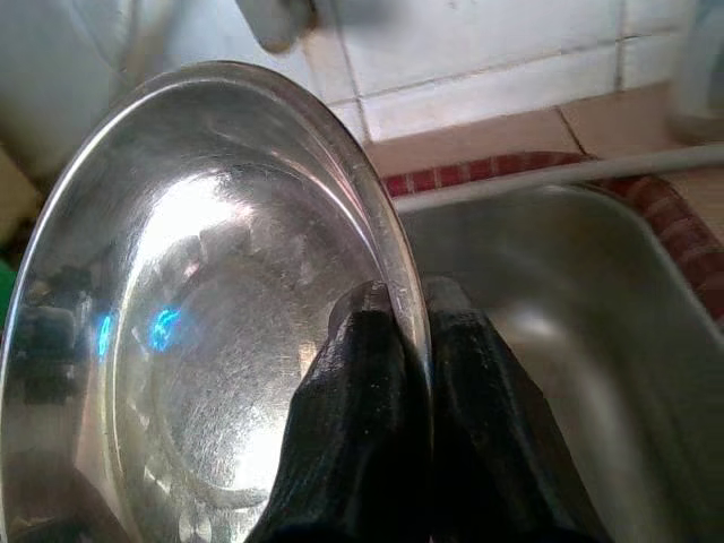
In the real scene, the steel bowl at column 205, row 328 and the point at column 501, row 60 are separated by 28.4 cm, point to point.
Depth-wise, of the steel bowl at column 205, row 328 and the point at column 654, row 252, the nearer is the steel bowl at column 205, row 328.
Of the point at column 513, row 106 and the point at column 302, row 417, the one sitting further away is the point at column 513, row 106.
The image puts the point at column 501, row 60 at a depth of 32.3 cm.
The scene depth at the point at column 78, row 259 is 16.7 cm.
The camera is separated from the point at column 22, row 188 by 40.3 cm.
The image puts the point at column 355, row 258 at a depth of 11.2 cm.
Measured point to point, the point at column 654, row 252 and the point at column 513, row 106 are 16.9 cm apart.
